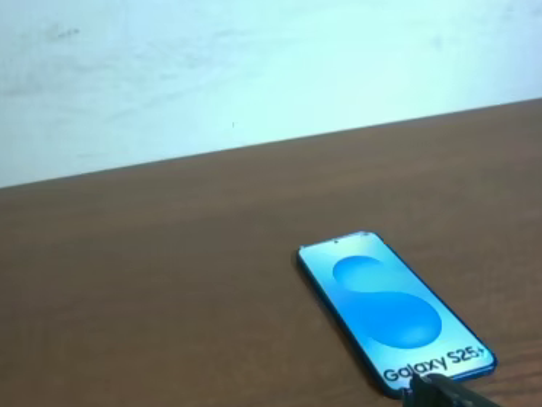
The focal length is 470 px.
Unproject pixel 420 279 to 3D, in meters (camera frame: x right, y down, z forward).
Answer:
(0.113, 0.059, 0.383)

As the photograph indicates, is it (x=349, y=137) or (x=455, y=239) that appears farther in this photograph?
(x=349, y=137)

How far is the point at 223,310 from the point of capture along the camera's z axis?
37.0cm

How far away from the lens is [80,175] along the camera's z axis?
0.59m

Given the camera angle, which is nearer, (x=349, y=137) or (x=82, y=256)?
(x=82, y=256)

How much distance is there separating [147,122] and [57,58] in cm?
12.7

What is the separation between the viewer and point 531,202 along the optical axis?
19.32 inches

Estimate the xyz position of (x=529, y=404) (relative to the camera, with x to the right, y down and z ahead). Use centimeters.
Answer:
(15.2, 12.0, 29.8)

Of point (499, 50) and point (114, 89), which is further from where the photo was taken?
point (499, 50)

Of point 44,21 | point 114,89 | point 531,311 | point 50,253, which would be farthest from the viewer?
point 114,89

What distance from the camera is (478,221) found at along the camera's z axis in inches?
18.37

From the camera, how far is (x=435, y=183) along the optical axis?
20.93 inches

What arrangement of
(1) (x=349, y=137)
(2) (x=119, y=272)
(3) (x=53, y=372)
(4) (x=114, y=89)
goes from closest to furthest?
(3) (x=53, y=372) → (2) (x=119, y=272) → (4) (x=114, y=89) → (1) (x=349, y=137)

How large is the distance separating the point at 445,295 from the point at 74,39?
0.45m

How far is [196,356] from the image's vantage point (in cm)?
32.9

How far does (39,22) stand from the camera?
1.608ft

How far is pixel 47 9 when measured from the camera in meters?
0.49

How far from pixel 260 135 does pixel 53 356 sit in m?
0.40

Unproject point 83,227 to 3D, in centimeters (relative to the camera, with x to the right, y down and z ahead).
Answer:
(-20.0, 2.5, 48.1)

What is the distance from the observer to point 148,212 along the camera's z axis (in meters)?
0.50

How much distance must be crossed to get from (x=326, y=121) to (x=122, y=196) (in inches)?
11.34

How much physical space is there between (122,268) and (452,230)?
0.30m

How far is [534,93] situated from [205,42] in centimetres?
47.0
